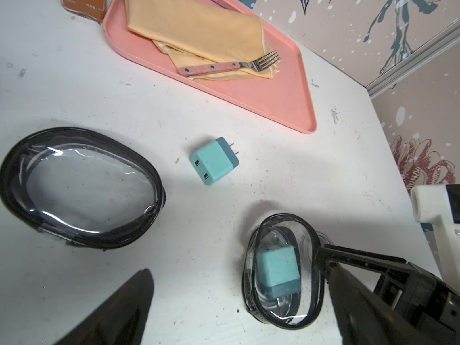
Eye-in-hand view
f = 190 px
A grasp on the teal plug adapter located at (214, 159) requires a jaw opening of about 5 cm.
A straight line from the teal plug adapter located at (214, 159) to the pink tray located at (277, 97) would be 23 cm long.
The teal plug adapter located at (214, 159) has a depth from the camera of 23 cm.
